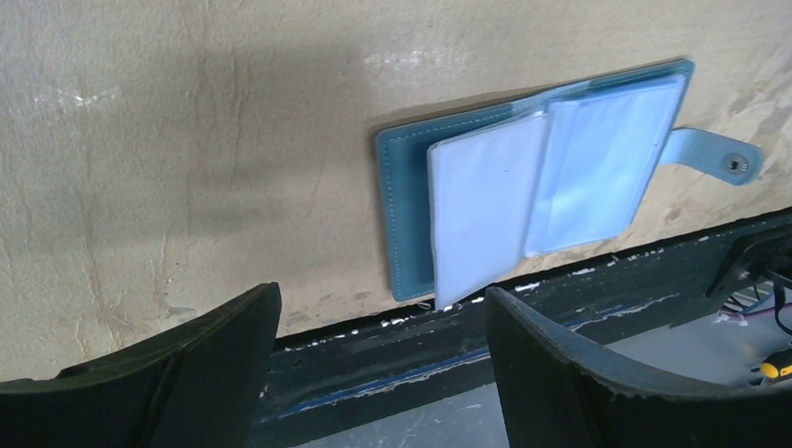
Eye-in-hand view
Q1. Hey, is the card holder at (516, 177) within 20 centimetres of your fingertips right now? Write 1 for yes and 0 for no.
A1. 1

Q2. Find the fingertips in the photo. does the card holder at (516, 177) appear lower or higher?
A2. higher

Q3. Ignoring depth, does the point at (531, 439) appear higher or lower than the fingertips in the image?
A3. lower

